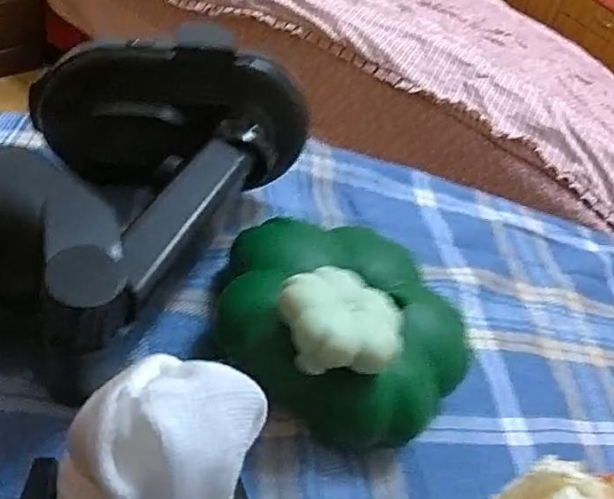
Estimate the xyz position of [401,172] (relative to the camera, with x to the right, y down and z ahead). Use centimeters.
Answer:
(5.8, -4.6, 32.3)

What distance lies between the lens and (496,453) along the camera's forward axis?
18.9 centimetres

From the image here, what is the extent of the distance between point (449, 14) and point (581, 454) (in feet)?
4.54

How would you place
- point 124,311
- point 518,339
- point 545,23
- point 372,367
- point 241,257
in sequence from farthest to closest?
point 545,23
point 518,339
point 241,257
point 372,367
point 124,311

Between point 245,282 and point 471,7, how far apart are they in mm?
1738

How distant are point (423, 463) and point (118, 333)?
11.1cm

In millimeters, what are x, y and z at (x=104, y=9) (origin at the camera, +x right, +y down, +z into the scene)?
(-459, -620, 1211)

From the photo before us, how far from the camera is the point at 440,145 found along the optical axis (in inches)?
34.05

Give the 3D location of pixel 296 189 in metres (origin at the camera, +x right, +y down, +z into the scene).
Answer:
(-0.004, -0.029, 0.270)

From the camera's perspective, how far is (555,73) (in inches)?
48.90

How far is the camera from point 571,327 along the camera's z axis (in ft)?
0.89

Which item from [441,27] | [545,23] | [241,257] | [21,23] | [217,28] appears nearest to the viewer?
[241,257]

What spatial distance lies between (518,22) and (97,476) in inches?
82.01

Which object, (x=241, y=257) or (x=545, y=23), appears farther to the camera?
(x=545, y=23)

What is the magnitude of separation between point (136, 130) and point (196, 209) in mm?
61

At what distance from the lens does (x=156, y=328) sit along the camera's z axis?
17.7 cm

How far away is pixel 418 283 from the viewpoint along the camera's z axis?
0.20m

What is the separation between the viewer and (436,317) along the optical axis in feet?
0.63

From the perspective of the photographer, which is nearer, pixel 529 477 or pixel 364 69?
pixel 529 477

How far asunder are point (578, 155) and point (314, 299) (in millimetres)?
796

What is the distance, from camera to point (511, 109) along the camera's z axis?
33.22 inches

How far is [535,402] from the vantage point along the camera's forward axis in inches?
8.56

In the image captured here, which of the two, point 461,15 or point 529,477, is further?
point 461,15
